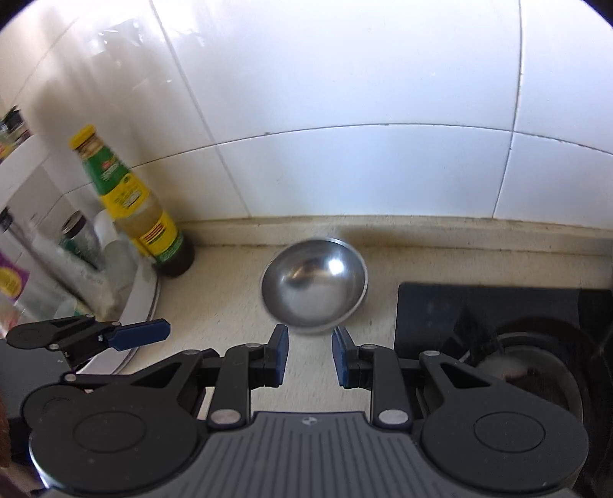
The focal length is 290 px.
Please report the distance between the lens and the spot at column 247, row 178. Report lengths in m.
Approximately 0.333m.
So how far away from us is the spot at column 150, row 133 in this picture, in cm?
About 29.1cm from the camera.
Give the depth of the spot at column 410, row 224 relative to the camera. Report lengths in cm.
The spot at column 410, row 224 sits about 32.3cm away.
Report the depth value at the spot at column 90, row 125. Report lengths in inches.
It's about 9.1in away.
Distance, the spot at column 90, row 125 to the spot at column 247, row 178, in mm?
217mm or so.
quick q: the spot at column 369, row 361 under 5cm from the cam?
no
